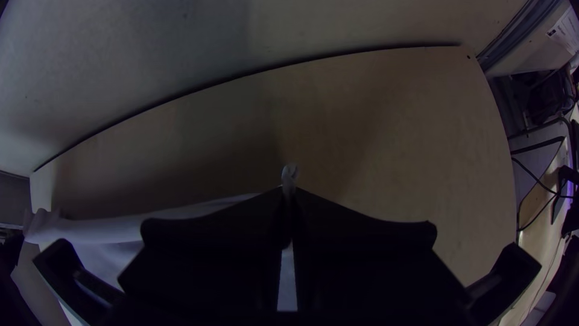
Prompt: From the camera, how far is the point at (293, 150)? Answer in inches. Round it. Don't use digits.
Response: eight inches

Prompt: Which lies at a shorter distance from the camera: the point at (131, 241) or the point at (167, 169)?
Response: the point at (131, 241)

Prompt: How far away from the viewer does the point at (235, 29) sit? Answer in inches. Round it. Don't use digits.
Response: six inches

